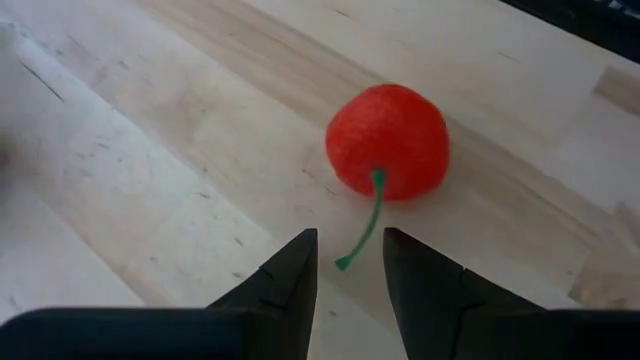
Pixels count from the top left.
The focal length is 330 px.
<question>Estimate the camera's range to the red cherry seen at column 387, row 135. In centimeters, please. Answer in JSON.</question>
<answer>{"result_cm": 9.4}</answer>
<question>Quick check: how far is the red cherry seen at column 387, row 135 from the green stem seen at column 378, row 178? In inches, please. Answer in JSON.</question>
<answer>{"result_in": 0.6}</answer>
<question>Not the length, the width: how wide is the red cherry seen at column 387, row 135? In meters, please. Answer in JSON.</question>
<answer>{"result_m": 0.038}</answer>
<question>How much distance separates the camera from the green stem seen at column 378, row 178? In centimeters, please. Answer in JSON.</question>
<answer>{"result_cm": 10.1}</answer>
